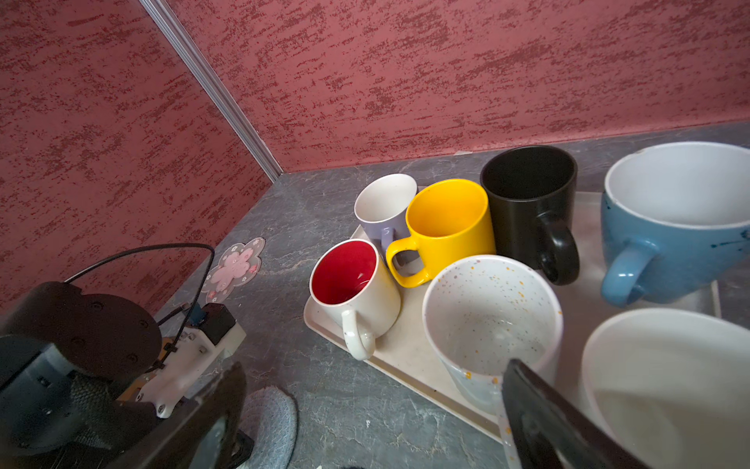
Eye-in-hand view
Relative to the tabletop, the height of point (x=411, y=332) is 0 centimeters.
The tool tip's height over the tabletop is 19 centimeters.
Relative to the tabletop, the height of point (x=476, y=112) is 5 centimeters.
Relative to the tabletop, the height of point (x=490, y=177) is 9 centimeters.
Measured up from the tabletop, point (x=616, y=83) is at 6 centimeters.
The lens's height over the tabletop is 28 centimeters.
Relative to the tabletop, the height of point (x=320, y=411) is 0 centimeters.
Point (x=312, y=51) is 23 centimeters above the tabletop.
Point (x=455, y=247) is 9 centimeters above the tabletop.
